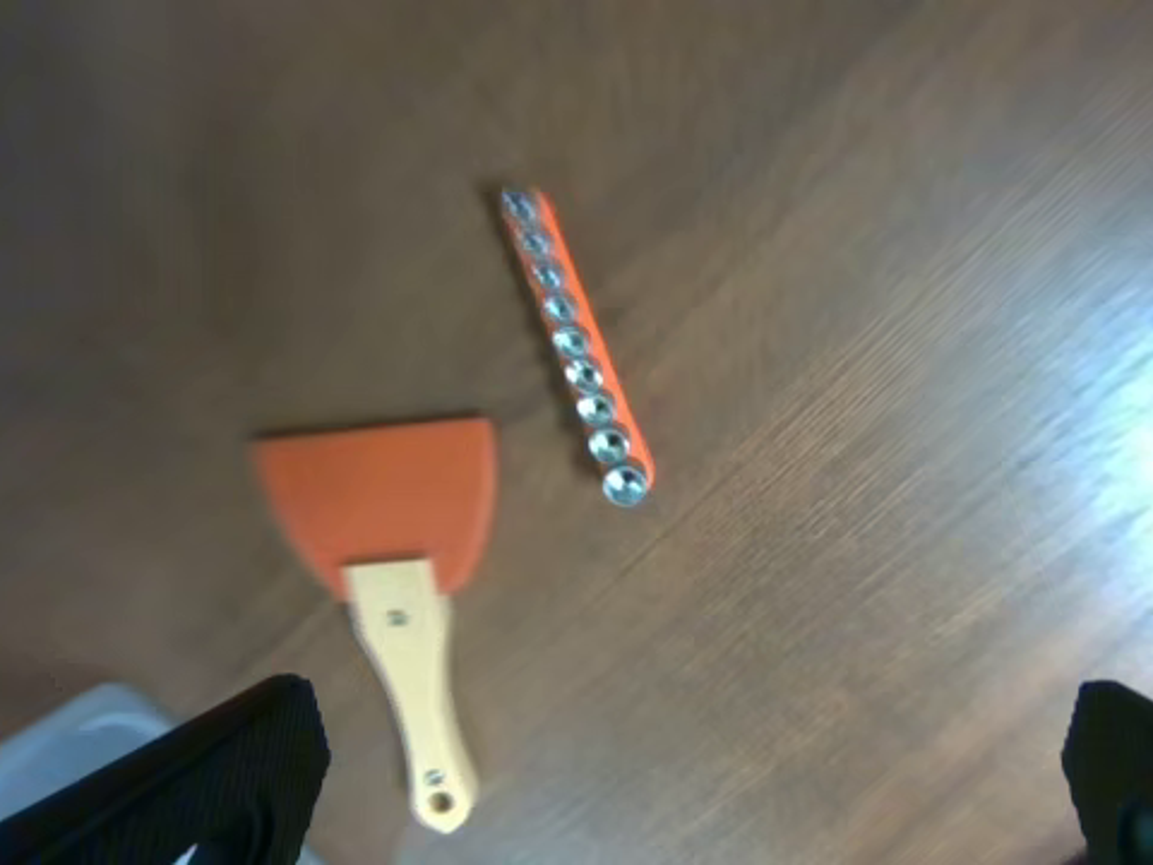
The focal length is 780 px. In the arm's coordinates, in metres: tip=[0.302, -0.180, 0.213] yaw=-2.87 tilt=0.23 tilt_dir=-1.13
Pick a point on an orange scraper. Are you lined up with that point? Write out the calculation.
Orange scraper: pixel (383, 491)
Spot straight below the gripper: (712, 410)
Error right in the image ≈ -0.132 m
Error up in the image ≈ -0.033 m
Image right, in the arm's axes = (cos(yaw), sin(yaw)) = (cos(-2.87), sin(-2.87)) = (-0.963, -0.268)
Image up, in the arm's axes = (-sin(yaw), cos(yaw)) = (0.268, -0.963)
Move = error right × image right + error up × image up = -0.132 × (-0.963, -0.268) + (-0.033) × (0.268, -0.963) = (0.118, 0.067) m
New position = tip + move = (0.302, -0.180) + (0.118, 0.067) = (0.420, -0.113) m
Distance to move = √(0.118² + 0.067²) = 0.136 m
Lined up (within 0.02 m)? 0.136 ≥ 0.02, so no
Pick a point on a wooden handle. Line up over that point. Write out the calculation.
Wooden handle: pixel (402, 611)
Spot straight below the gripper: (712, 410)
Error right in the image ≈ -0.124 m
Error up in the image ≈ -0.082 m
Image right, in the arm's axes = (cos(yaw), sin(yaw)) = (cos(-2.87), sin(-2.87)) = (-0.963, -0.268)
Image up, in the arm's axes = (-sin(yaw), cos(yaw)) = (0.268, -0.963)
Move = error right × image right + error up × image up = -0.124 × (-0.963, -0.268) + (-0.082) × (0.268, -0.963) = (0.097, 0.112) m
New position = tip + move = (0.302, -0.180) + (0.097, 0.112) = (0.399, -0.068) m
Distance to move = √(0.097² + 0.112²) = 0.148 m
Lined up before the move (within 0.02 m)? 0.148 ≥ 0.02, so no
